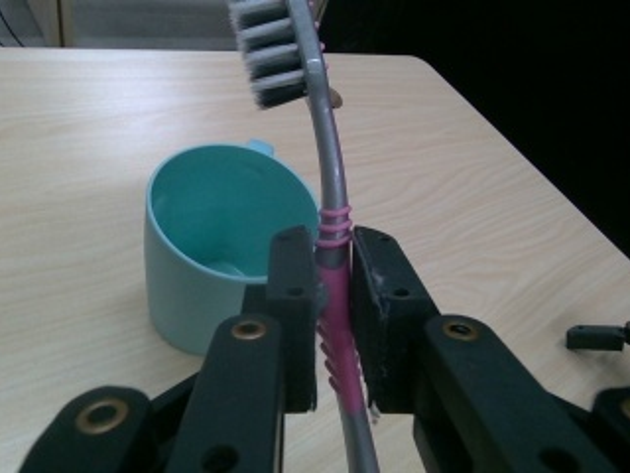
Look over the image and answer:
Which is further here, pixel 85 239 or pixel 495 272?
pixel 495 272

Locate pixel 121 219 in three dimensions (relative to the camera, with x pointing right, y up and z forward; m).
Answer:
(-0.136, 0.012, 0.292)

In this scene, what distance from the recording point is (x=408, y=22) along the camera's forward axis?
1.396 meters

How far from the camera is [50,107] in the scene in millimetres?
331

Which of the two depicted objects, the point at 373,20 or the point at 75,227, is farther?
the point at 373,20

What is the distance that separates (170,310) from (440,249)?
0.861ft

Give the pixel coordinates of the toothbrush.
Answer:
(325, 198)

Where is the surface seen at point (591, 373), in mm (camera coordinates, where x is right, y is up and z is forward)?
(234, -116, 374)

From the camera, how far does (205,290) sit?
18.7 cm

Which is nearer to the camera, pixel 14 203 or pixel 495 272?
pixel 14 203

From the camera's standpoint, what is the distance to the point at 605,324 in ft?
1.387

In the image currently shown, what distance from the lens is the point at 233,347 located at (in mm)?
66

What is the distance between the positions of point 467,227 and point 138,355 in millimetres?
329

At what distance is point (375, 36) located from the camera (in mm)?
1479

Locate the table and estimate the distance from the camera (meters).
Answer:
(20, 178), 0.282 meters

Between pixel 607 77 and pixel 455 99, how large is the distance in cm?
60.1

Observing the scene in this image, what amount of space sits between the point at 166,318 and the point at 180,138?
189 millimetres

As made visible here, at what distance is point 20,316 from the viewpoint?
0.229 meters

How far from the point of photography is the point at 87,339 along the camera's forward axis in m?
0.234
